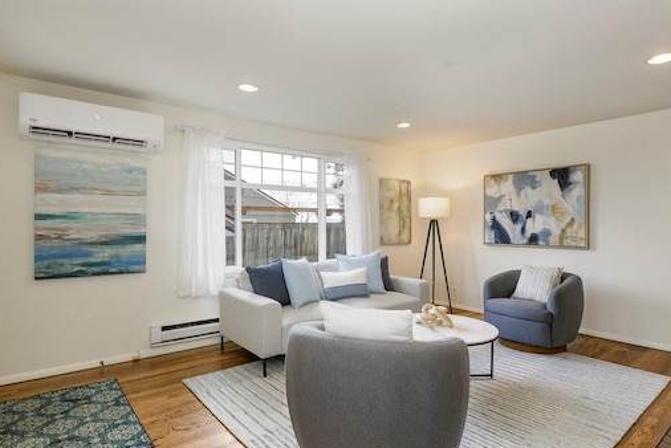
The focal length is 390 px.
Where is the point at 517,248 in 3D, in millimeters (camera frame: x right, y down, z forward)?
(2251, 304, 4780)

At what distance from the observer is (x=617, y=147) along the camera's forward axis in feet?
13.1

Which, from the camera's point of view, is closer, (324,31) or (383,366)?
(383,366)

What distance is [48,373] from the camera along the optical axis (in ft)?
10.3

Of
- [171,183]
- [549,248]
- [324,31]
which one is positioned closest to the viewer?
[324,31]

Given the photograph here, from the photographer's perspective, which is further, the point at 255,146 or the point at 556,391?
the point at 255,146

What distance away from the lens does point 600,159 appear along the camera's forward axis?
4113 millimetres

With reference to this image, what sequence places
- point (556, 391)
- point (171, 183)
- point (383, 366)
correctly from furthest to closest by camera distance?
point (171, 183) > point (556, 391) > point (383, 366)

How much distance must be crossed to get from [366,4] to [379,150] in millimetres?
3445

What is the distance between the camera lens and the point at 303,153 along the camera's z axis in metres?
4.69

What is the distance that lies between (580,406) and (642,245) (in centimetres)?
214

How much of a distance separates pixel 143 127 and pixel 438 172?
394 centimetres

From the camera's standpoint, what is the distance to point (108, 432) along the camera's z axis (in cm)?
231

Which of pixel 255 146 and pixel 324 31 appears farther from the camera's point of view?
pixel 255 146

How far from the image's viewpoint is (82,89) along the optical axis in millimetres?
3304

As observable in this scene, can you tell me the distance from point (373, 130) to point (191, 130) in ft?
6.56

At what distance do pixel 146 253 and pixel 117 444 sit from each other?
5.84 ft

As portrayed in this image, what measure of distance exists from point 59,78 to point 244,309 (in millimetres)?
2315

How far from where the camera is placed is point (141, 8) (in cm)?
207

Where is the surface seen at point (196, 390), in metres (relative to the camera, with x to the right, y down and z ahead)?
(-1.02, 1.24, 2.91)

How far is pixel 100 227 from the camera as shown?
3.36 metres

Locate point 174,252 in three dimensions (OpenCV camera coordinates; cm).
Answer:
(-153, 27, 376)

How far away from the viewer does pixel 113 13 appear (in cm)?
213
